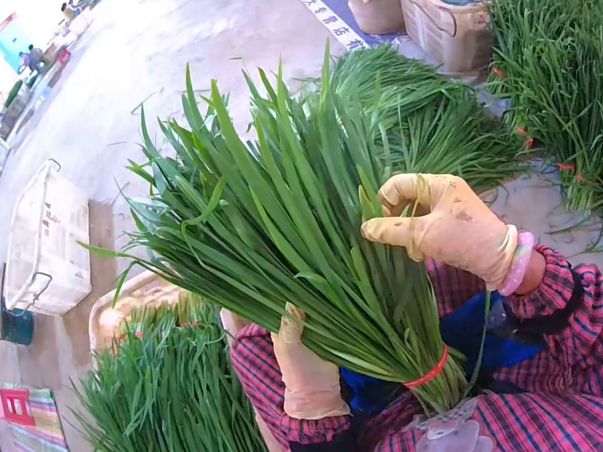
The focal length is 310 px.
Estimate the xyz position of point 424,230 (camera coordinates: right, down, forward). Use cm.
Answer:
(9.4, 0.4, 22.2)

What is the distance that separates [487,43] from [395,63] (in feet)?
1.209

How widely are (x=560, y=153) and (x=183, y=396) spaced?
111.8 centimetres

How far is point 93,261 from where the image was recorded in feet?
4.739

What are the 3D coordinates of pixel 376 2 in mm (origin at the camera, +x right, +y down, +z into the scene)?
(306, -1009, 1092)

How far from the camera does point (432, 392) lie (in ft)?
1.046

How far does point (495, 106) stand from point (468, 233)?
3.036 ft

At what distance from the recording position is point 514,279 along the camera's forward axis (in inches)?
7.76

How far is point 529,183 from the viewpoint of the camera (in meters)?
0.746

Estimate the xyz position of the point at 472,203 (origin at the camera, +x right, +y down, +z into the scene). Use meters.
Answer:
(0.135, -0.017, 0.217)

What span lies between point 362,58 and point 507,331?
0.938 meters

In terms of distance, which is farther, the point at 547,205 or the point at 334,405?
the point at 547,205

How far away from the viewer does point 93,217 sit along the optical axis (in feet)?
4.619

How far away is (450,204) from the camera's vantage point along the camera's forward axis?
0.218m

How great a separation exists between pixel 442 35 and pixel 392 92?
1.125 ft

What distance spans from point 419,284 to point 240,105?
1.223 meters

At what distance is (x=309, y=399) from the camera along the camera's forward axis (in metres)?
0.296

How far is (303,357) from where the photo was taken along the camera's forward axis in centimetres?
29.8

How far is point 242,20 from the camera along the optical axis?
5.441ft
